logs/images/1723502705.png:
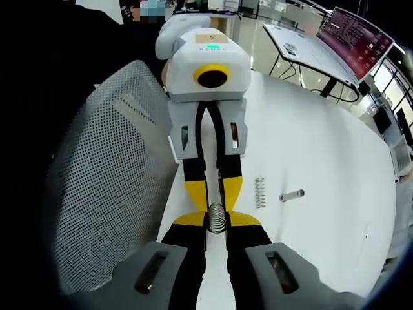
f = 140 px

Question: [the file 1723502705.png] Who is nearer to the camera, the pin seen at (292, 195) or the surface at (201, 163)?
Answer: the surface at (201, 163)

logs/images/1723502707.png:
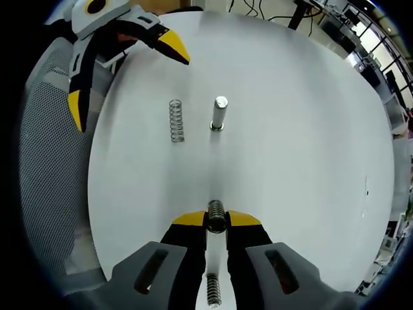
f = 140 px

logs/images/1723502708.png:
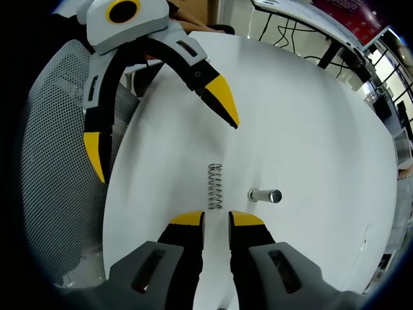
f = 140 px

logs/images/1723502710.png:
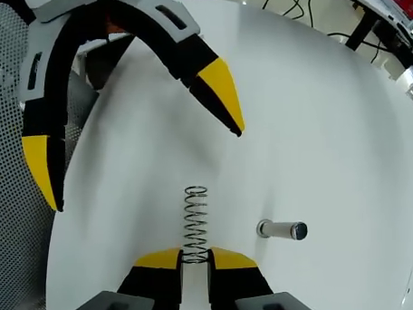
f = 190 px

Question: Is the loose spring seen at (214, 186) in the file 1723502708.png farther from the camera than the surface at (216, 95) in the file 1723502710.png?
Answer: yes

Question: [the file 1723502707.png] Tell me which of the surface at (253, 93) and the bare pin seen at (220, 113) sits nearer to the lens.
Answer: the bare pin seen at (220, 113)

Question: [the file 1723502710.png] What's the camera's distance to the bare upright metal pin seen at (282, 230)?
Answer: 112 millimetres

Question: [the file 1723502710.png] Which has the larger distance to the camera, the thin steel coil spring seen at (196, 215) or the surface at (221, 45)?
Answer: the surface at (221, 45)

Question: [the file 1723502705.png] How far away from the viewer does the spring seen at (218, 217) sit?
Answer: 106 millimetres

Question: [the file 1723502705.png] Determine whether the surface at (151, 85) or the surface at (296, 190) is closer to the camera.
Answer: the surface at (151, 85)

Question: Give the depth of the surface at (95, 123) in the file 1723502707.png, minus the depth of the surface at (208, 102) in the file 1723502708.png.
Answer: 45 millimetres

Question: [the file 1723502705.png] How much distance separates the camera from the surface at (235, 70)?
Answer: 82 millimetres

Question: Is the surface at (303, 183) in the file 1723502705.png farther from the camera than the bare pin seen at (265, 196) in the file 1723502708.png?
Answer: yes

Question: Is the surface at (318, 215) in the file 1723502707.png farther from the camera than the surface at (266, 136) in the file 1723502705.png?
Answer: no

